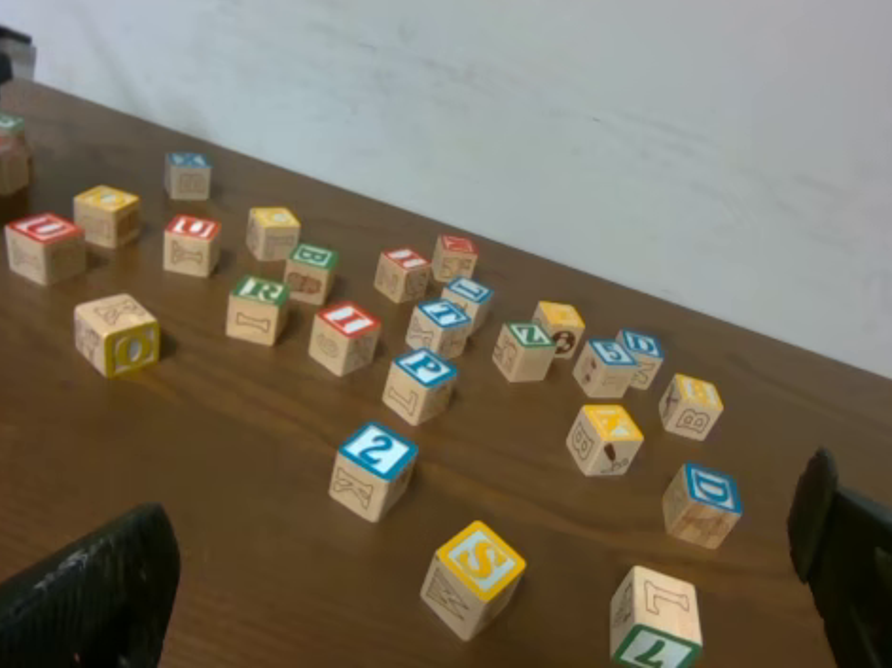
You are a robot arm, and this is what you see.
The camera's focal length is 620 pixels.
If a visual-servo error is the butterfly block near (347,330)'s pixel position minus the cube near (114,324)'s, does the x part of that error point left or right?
Right.
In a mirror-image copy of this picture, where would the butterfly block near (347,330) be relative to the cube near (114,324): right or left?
Left.
